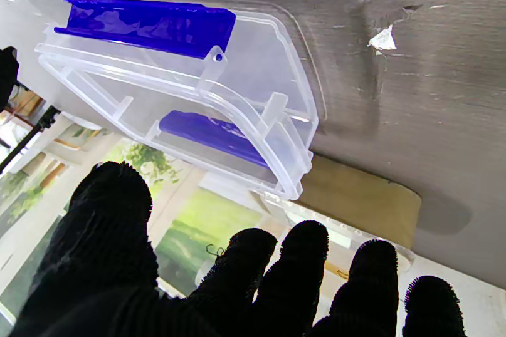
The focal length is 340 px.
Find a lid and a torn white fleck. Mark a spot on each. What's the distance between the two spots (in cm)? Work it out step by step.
Lid: at (185, 71), depth: about 17.1 cm
Torn white fleck: at (380, 41), depth: about 17.0 cm
Difference in the image plane: about 9.8 cm
Depth difference = 17.1 - 17.0 = 0.1 cm
Total distance = sqrt(difference in the image plane^2 + depth difference^2) = sqrt(9.8^2 + 0.1^2) = 9.8 cm
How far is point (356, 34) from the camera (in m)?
0.17
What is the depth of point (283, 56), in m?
0.21
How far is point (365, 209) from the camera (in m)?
0.29
